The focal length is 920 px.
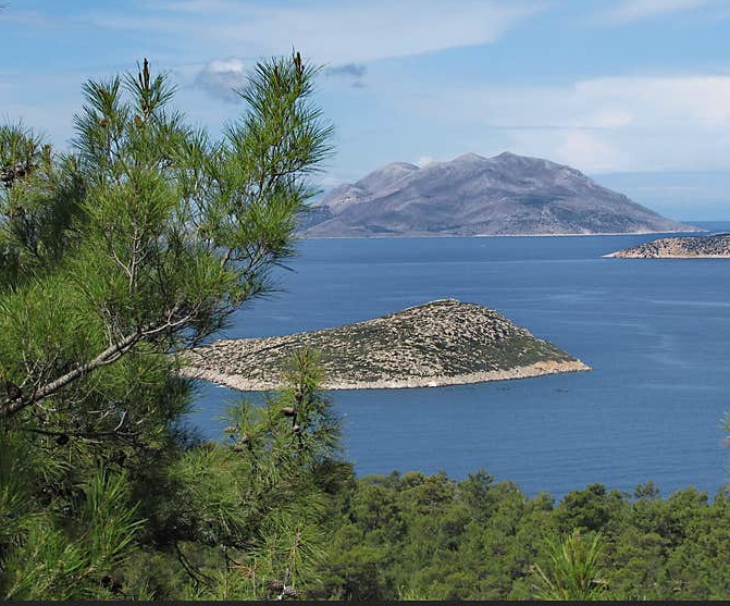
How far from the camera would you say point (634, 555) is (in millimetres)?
18255

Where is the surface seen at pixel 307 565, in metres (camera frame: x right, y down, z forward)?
(-0.31, 1.41, 5.01)

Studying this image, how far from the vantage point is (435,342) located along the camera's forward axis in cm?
5897

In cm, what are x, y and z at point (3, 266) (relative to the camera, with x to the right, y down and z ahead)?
(-203, -21, 521)

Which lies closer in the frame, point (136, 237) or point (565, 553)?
point (565, 553)

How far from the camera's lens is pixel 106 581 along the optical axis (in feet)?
12.1

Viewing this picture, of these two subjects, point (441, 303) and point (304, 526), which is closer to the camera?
point (304, 526)

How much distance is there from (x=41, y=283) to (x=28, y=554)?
67.3 inches

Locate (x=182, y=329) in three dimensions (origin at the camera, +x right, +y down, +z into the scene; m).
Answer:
(-0.84, 0.12, 4.23)

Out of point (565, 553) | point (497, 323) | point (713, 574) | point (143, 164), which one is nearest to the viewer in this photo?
point (565, 553)

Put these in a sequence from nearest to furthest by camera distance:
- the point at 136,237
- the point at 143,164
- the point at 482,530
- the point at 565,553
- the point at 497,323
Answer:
1. the point at 565,553
2. the point at 136,237
3. the point at 143,164
4. the point at 482,530
5. the point at 497,323

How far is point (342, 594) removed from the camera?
48.3ft

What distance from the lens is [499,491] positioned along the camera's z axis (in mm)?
25691

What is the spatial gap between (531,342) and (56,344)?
57.4m

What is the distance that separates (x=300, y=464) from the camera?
5674 millimetres

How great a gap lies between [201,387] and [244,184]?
2.55m

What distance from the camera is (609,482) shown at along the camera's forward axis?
1373 inches

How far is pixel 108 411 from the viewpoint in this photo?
4.66 meters

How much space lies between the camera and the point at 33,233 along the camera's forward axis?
547 centimetres

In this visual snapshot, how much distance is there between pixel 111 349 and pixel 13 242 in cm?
186

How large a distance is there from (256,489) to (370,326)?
54.8 m

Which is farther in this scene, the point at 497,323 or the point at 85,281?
the point at 497,323
